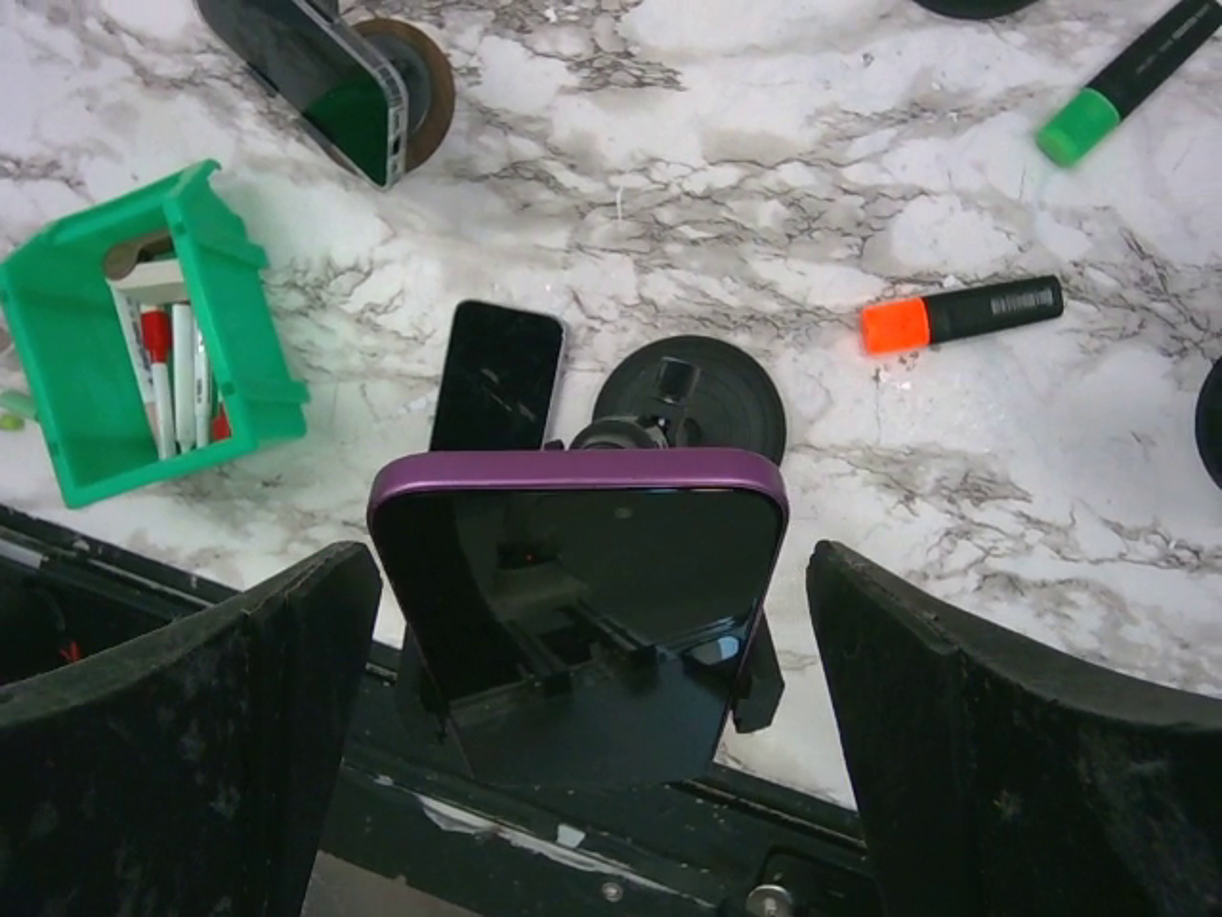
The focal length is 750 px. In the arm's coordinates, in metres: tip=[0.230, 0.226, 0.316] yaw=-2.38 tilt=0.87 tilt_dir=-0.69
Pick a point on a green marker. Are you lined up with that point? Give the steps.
Green marker: pixel (1177, 37)
Where the gripper would land if lowered straight down: (587, 562)
Offset right in the image: about 0.263 m
Offset up in the image: about 0.234 m
Image right, in the arm's axes = (cos(yaw), sin(yaw)) = (cos(-2.38), sin(-2.38)) = (-0.724, -0.690)
Image up, in the arm's axes = (-sin(yaw), cos(yaw)) = (0.690, -0.724)
Move = offset right * image right + offset up * image up = 0.263 * (-0.724, -0.690) + 0.234 * (0.690, -0.724) = (-0.029, -0.351) m
Target = tip + move = (0.230, 0.226) + (-0.029, -0.351) = (0.201, -0.125) m
Distance to move = sqrt((-0.029)^2 + (-0.351)^2) = 0.352 m
Lined up (within 0.02 m)? 0.352 >= 0.02, so no
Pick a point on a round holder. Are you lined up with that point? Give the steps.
Round holder: pixel (736, 409)
Where the gripper would land if lowered straight down: (587, 562)
Offset right in the image: about 0.034 m
Offset up in the image: about 0.047 m
Image right, in the arm's axes = (cos(yaw), sin(yaw)) = (cos(-2.38), sin(-2.38)) = (-0.724, -0.690)
Image up, in the arm's axes = (-sin(yaw), cos(yaw)) = (0.690, -0.724)
Move = offset right * image right + offset up * image up = 0.034 * (-0.724, -0.690) + 0.047 * (0.690, -0.724) = (0.008, -0.057) m
Target = tip + move = (0.230, 0.226) + (0.008, -0.057) = (0.238, 0.169) m
Distance to move = sqrt(0.008^2 + (-0.057)^2) = 0.058 m
Lined up (within 0.02 m)? 0.058 >= 0.02, so no
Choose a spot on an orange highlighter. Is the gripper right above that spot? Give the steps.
Orange highlighter: pixel (961, 314)
Where the gripper would land if lowered straight down: (587, 562)
Offset right in the image: about 0.155 m
Offset up in the image: about 0.096 m
Image right, in the arm's axes = (cos(yaw), sin(yaw)) = (cos(-2.38), sin(-2.38)) = (-0.724, -0.690)
Image up, in the arm's axes = (-sin(yaw), cos(yaw)) = (0.690, -0.724)
Move = offset right * image right + offset up * image up = 0.155 * (-0.724, -0.690) + 0.096 * (0.690, -0.724) = (-0.046, -0.176) m
Target = tip + move = (0.230, 0.226) + (-0.046, -0.176) = (0.184, 0.050) m
Distance to move = sqrt((-0.046)^2 + (-0.176)^2) = 0.182 m
Lined up (within 0.02 m)? 0.182 >= 0.02, so no
